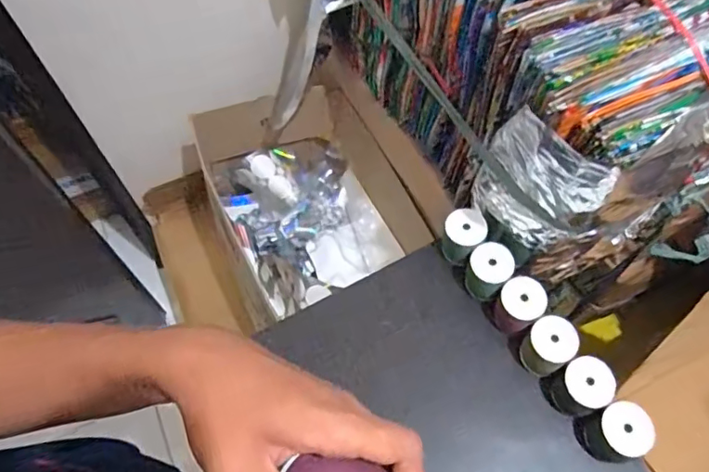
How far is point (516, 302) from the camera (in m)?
0.654
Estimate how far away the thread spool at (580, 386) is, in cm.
63.3
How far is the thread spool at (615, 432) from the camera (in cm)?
60.2
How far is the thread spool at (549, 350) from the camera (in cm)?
65.4
